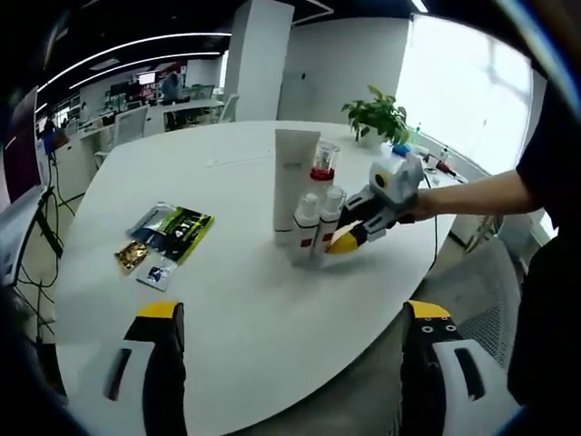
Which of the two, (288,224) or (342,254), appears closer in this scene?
(288,224)

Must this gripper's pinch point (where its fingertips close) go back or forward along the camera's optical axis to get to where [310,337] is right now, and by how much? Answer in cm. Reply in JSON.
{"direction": "forward", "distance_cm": 8.1}

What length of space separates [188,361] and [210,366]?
2.8 cm

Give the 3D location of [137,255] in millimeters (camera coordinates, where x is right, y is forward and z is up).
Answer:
(-266, 241, -65)

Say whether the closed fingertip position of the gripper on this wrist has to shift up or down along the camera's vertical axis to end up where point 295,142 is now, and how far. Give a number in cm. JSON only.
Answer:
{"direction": "up", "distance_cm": 14.2}

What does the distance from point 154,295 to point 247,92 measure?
297.3 centimetres

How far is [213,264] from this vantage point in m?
0.27

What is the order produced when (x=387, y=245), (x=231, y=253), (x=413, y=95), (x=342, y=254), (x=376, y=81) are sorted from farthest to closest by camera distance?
(x=376, y=81) → (x=413, y=95) → (x=387, y=245) → (x=342, y=254) → (x=231, y=253)

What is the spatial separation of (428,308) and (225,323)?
21.8 centimetres

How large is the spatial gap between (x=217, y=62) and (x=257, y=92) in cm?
328.5

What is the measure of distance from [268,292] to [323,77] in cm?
331.7

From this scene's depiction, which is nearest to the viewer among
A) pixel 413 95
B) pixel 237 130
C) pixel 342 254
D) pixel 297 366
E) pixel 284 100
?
pixel 297 366

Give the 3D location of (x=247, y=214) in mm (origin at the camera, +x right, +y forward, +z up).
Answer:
(-92, 371, 5)

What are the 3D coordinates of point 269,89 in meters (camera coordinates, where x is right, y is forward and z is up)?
(-0.391, 2.507, 2.000)

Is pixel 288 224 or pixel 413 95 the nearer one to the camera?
pixel 288 224

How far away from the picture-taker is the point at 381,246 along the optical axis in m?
0.35

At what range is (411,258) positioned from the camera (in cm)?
33.9

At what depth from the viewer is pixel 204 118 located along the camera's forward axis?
2801 mm

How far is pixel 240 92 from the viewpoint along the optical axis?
7.576 feet

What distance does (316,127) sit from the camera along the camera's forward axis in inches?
45.67

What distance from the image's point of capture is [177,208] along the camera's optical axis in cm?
34.5

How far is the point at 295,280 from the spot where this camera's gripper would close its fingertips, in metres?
0.15

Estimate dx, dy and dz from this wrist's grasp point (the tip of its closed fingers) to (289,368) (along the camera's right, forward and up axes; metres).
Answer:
(-0.003, 0.046, -0.122)

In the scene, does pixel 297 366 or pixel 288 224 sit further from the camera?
pixel 288 224

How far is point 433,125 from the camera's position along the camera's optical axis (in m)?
1.64

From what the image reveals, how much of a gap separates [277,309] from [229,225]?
0.18 metres

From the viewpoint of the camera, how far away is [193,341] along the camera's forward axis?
0.564ft
